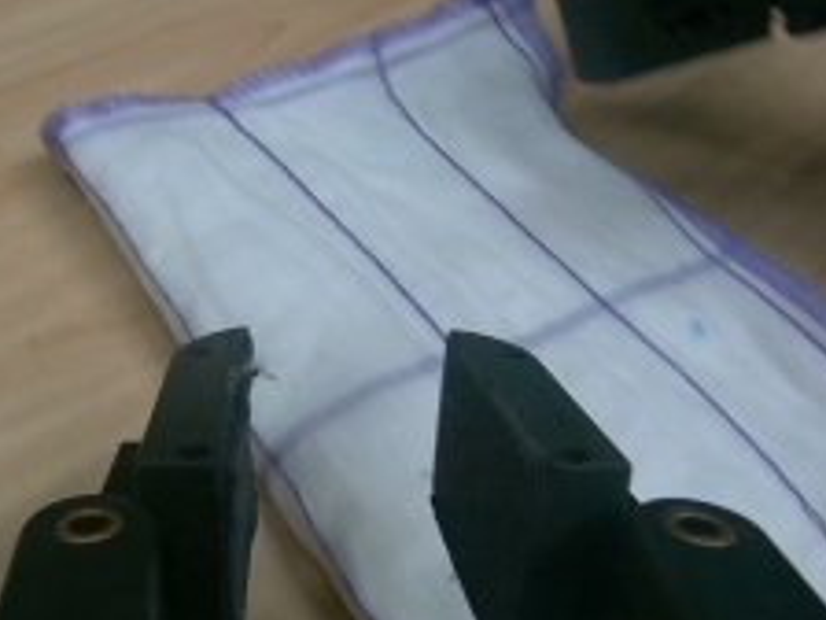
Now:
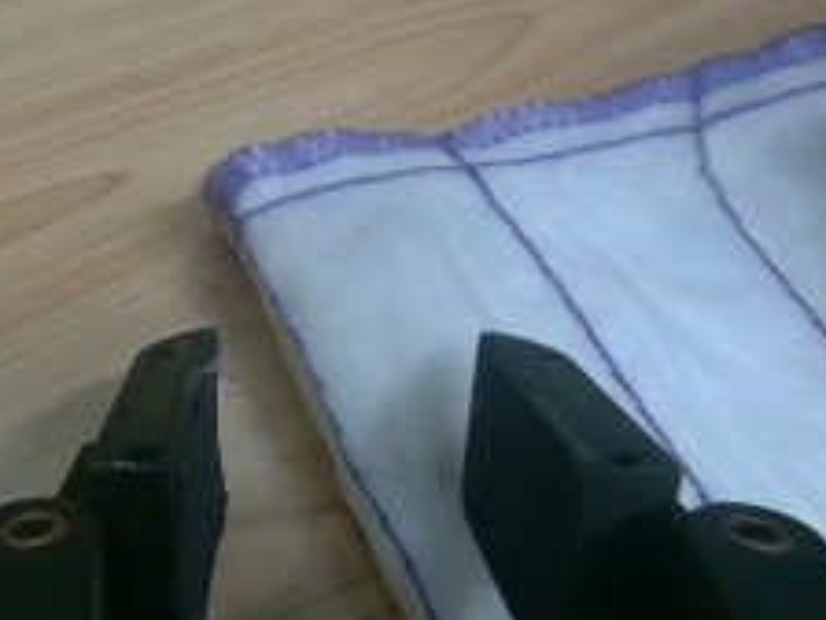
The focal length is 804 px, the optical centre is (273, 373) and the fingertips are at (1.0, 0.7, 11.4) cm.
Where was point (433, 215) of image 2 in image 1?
[204, 143]
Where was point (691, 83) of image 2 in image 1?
[371, 41]
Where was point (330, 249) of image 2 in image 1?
[132, 166]
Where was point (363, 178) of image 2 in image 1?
[151, 121]
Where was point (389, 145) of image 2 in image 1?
[168, 101]
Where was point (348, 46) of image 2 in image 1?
[148, 52]
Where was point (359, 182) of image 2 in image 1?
[149, 124]
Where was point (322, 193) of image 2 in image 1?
[124, 132]
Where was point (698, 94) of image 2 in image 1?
[377, 47]
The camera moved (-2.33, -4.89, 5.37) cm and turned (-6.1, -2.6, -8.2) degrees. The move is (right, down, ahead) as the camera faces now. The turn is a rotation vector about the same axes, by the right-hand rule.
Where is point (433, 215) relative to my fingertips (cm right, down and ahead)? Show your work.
In image 1: (204, 143)
Lens distortion: small
Without the rotation = (204, 143) rotated by (6.1, 2.6, 8.2) degrees = (280, 43)
Shift in y = 43 - 215 = -172 px
Pixels from centre = 43 - 373 = -330 px
Depth = (focal length × move down - pixels from centre × move ahead) / shift = (804 × (-4.89) - (-330) × 5.37) / (-172) = (-3931.56 - (-1772.1)) / (-172) = -2159.46 / (-172) = 12.6 cm
Right of the camera = (x - centre x) × depth / focal length = (433 - 273) × 12.6 / 804 = 2.5 cm
Down from the camera = (y - centre y) × depth / focal length = (215 - 373) × 12.6 / 804 = -2.5 cm
From the fingertips = (right, down, depth) - fingertips = (2.5, -2.5, 12.6) - (1.0, 0.7, 11.4) = (1.5, -3.2, 1.2) cm
Is that point where the fingertips would close? no
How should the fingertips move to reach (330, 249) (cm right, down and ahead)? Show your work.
In image 1: (132, 166)
Lens distortion: small
Without the rotation = (132, 166) rotated by (6.1, 2.6, 8.2) degrees = (203, 57)
Shift in y = 57 - 249 = -192 px
Pixels from centre = 57 - 373 = -316 px
Depth = (focal length × move down - pixels from centre × move ahead) / shift = (804 × (-4.89) - (-316) × 5.37) / (-192) = (-3931.56 - (-1696.92)) / (-192) = -2234.64 / (-192) = 11.6 cm
Right of the camera = (x - centre x) × depth / focal length = (330 - 273) × 11.6 / 804 = 0.8 cm
Down from the camera = (y - centre y) × depth / focal length = (249 - 373) × 11.6 / 804 = -1.8 cm
From the fingertips = (right, down, depth) - fingertips = (0.8, -1.8, 11.6) - (1.0, 0.7, 11.4) = (-0.2, -2.5, 0.2) cm
Is that point where the fingertips would close? no
